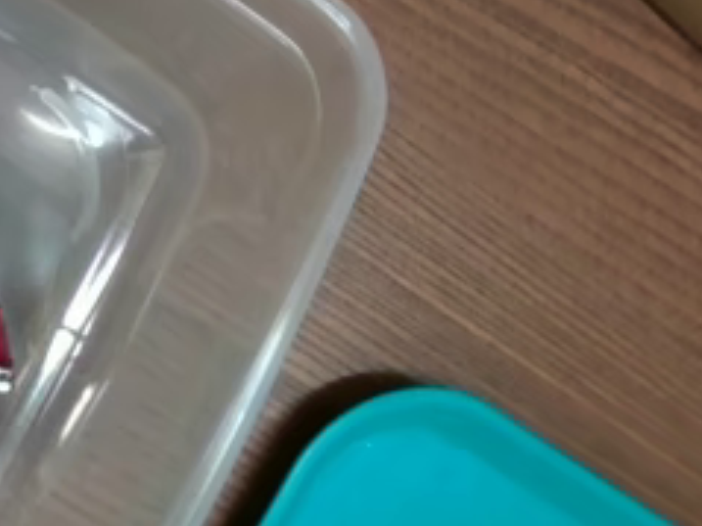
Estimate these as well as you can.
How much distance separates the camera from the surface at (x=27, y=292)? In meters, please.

0.252 meters.

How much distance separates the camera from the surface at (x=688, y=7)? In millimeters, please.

342 millimeters.

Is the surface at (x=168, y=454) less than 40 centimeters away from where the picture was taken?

Yes.

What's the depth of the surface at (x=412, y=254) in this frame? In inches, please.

12.2 inches.

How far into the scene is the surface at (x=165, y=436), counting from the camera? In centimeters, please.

27.1 centimeters.

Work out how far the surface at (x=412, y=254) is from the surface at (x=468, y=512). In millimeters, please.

87 millimeters.

